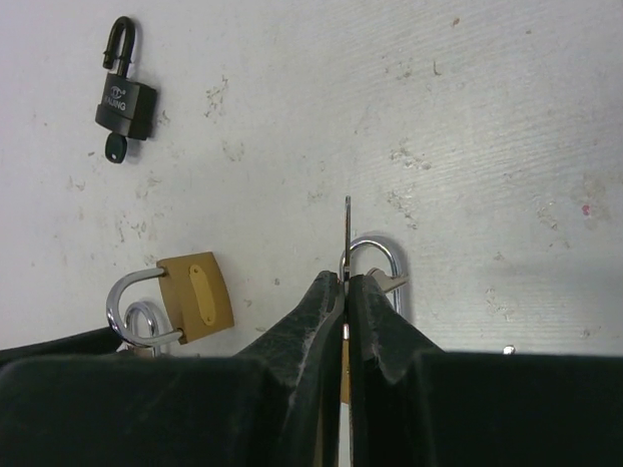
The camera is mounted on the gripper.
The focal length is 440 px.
the brass padlock located at (196, 301) width estimate - 4.8 centimeters
